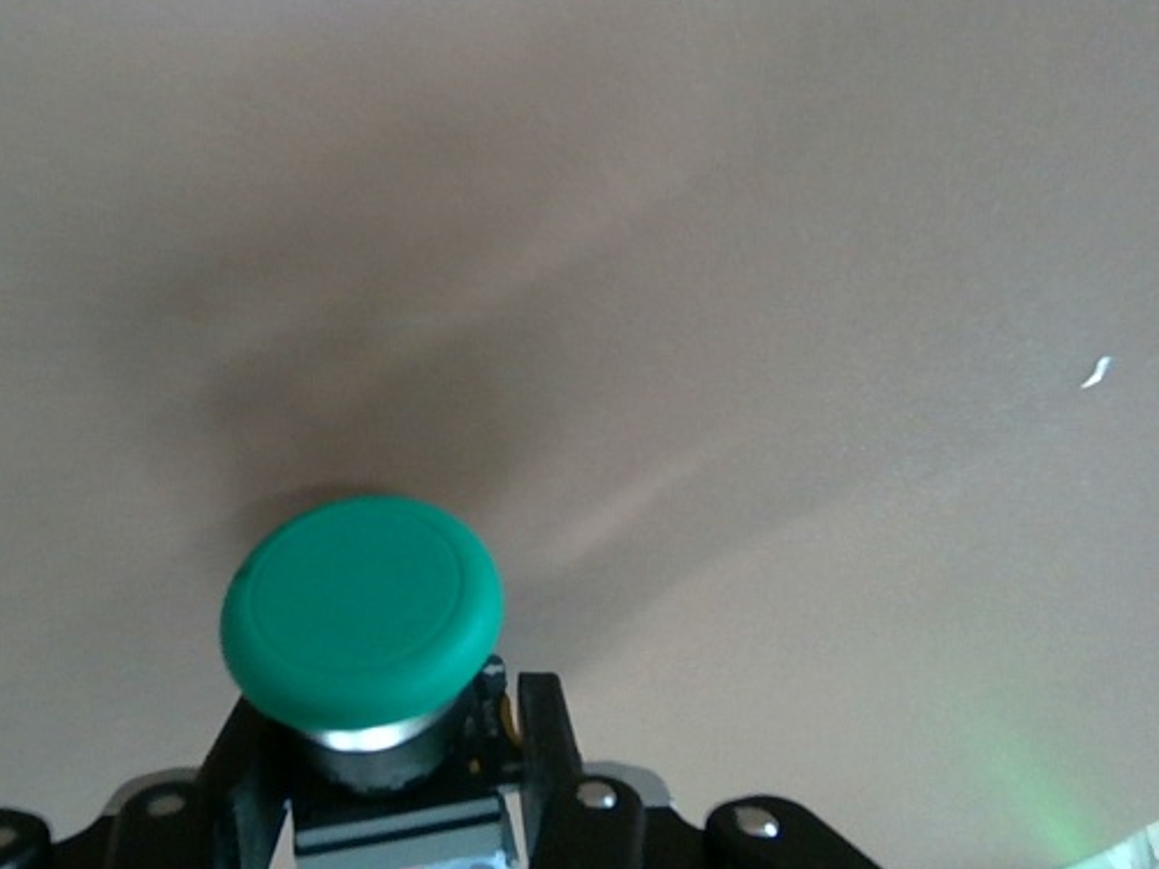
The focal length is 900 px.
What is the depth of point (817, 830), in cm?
10.7
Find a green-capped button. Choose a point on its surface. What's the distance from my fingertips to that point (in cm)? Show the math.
Where the fingertips would meet: at (405, 724), depth ≈ 16.4 cm
Green-capped button: at (362, 608), depth ≈ 12.5 cm
Forward = object depth - fingertip depth = 12.5 - 16.4 = -3.9 cm
Right of the fingertips ≈ -0.3 cm
Down from the fingertips ≈ -3.1 cm
Straight-line distance = √(forward² + right² + down²) = √((-3.9)² + (-0.3)² + (-3.1)²) = 5.0 cm
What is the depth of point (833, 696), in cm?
21.1
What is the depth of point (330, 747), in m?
0.125
